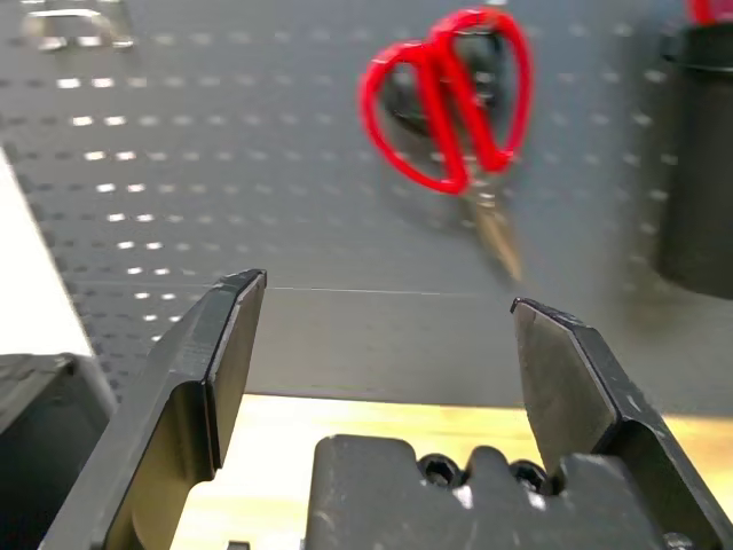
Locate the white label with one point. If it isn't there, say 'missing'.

missing

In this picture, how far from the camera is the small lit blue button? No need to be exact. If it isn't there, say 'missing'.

missing

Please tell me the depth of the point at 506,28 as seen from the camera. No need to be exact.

Approx. 23 cm.

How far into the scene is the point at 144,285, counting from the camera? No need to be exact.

Approx. 38 cm.

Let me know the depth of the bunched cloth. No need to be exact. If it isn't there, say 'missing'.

missing

